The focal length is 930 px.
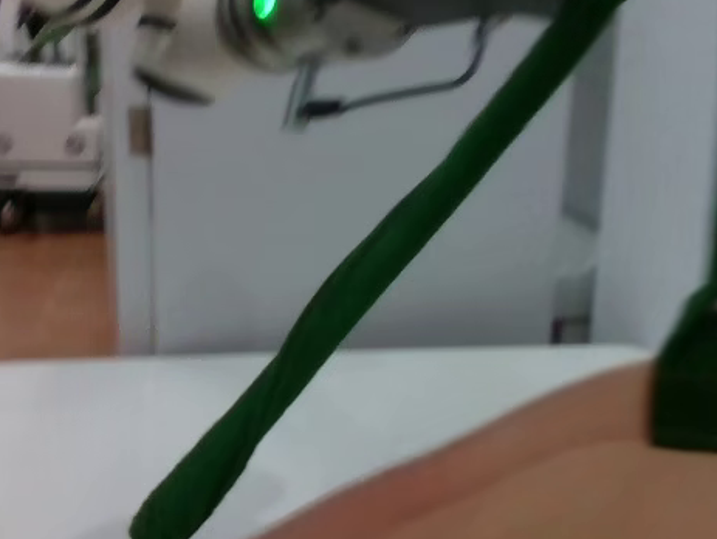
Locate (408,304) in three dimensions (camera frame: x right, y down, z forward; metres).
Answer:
(0.046, 0.032, 0.865)

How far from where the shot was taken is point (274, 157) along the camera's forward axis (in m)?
0.811

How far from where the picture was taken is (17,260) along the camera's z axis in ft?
11.541

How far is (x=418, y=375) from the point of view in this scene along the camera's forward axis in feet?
2.524

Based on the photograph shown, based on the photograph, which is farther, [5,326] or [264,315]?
[5,326]

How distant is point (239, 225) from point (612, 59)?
374 millimetres

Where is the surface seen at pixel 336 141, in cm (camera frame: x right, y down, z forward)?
(-1.9, -11.1, 81.4)

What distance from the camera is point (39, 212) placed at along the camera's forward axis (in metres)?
3.789

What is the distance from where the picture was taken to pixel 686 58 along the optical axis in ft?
2.504

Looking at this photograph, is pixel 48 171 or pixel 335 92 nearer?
pixel 335 92

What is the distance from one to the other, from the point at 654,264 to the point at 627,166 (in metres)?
0.095

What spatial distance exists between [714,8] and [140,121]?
46.4cm

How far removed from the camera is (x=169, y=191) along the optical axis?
80.8 centimetres

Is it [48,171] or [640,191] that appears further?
[48,171]

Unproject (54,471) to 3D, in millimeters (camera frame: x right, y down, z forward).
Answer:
(-198, 132, 610)

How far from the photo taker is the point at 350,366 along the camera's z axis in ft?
2.567

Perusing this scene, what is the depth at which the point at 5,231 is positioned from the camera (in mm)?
3866

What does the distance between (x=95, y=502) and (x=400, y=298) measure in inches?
14.51

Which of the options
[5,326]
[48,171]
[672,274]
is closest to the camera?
[672,274]

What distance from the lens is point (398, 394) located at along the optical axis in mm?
734

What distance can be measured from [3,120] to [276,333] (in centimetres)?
317.7

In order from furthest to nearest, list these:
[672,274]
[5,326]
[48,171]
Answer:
[48,171], [5,326], [672,274]

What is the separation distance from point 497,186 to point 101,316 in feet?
7.611
